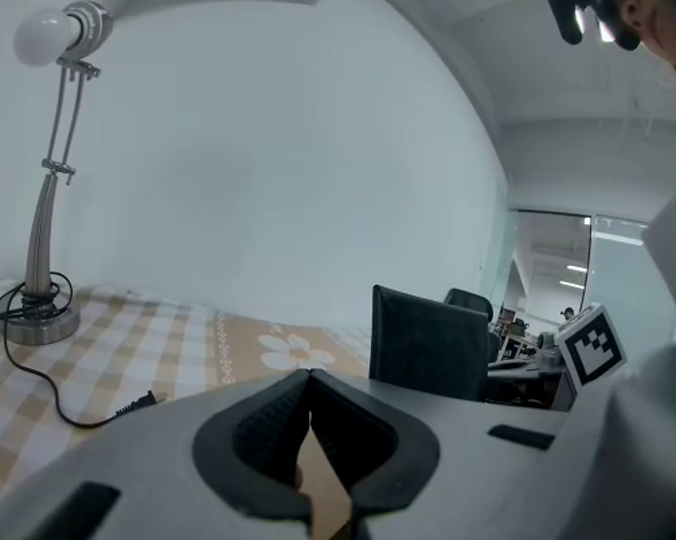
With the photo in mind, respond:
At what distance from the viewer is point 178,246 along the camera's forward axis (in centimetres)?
37.3

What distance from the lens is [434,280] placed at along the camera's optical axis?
3.430ft

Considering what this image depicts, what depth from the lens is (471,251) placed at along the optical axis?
1310 mm

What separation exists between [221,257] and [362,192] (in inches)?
18.93

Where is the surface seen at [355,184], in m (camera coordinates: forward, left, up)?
(0.633, -0.061, 0.276)

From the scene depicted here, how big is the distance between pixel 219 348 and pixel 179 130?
49.2 centimetres

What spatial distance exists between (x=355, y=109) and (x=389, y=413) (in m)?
0.789

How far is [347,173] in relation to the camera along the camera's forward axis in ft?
1.994

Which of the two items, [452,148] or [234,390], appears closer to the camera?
[234,390]

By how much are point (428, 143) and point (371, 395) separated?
1083mm

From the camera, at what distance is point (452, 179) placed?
101.3 centimetres

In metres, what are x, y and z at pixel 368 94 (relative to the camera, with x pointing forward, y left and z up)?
(0.606, -0.133, 0.634)

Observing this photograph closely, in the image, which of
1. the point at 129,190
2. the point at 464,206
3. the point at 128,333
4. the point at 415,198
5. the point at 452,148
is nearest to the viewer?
the point at 128,333

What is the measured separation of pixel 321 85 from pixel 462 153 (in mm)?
1007

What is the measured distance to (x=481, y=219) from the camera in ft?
4.507

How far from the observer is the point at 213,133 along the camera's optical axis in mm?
368

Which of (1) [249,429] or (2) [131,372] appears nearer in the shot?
(1) [249,429]

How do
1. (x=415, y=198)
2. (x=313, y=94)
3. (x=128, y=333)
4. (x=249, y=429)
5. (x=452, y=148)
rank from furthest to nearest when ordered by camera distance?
(x=452, y=148) > (x=415, y=198) > (x=313, y=94) > (x=128, y=333) > (x=249, y=429)

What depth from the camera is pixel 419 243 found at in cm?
90.0

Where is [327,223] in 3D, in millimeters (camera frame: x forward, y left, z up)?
(596, 30, 139)

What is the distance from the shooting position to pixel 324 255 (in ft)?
2.008

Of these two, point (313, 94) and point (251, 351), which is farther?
point (313, 94)

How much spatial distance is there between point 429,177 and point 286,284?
0.804m
